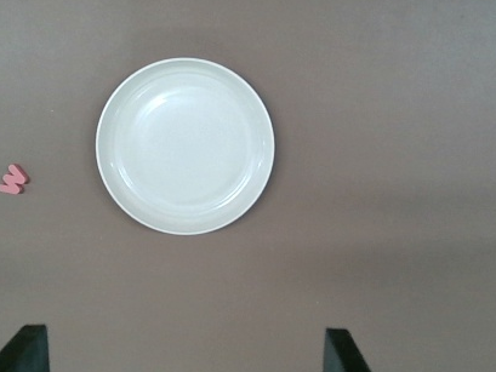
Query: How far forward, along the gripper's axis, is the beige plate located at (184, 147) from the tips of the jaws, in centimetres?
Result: 38.6
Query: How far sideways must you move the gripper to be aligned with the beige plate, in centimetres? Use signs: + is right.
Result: -2.8
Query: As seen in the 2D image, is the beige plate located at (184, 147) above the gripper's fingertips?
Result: yes
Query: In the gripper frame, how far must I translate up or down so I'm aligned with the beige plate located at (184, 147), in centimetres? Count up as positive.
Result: 3.9
